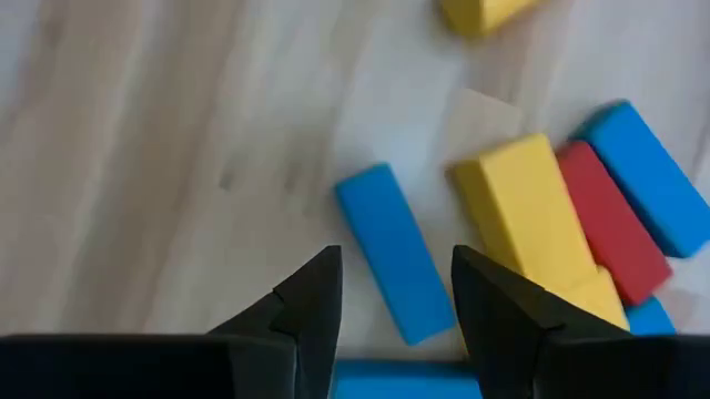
[request] In the direction the gripper is pointing, how far off is the blue block located at (371, 197)? Roughly is fine. Write numbers in words.
[reply] five centimetres
[request] Is the gripper going to be short of the yellow block located at (469, 22) even after moving 12 centimetres in the direction it points?
[reply] nope
[request] Question for the scene: gripper goes 3 centimetres ahead in its facing direction — is the red block located at (627, 253) still beyond it?
[reply] yep
[request] how far left or right do the fingers have to go to be in line with the yellow block located at (469, 22)
Roughly is fine. Write numbers in words.
[reply] right three centimetres
[request] The yellow block located at (469, 22): how far above or below the gripper axis, as the wrist camera sees it? Roughly is fine. Write numbers in words.
[reply] up seven centimetres
